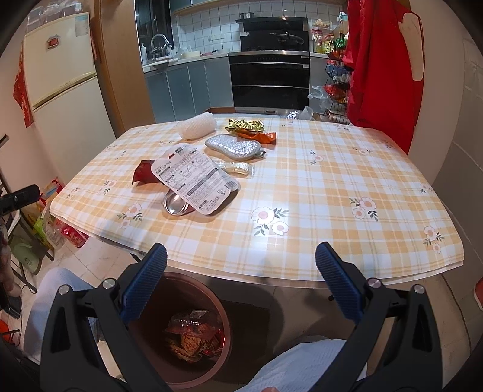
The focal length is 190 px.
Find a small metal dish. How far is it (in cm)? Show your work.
Location: (175, 206)
Opposite edges: (169, 214), (182, 199)
Size in the image = sqrt((182 - 169)**2 + (214 - 199)**2) = 20 px
True size ~ 3.6 cm
Distance from the camera = focal length * true size / size in the image = 190 * 3.6 / 20 = 34.2 cm
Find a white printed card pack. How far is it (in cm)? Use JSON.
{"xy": [196, 178], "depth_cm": 35.0}
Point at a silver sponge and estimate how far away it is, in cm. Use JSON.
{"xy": [234, 146], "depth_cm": 46.8}
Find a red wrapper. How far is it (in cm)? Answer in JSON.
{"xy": [143, 173], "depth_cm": 38.7}
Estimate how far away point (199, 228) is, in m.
0.304
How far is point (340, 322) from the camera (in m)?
0.507
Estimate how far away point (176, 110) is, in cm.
159.4
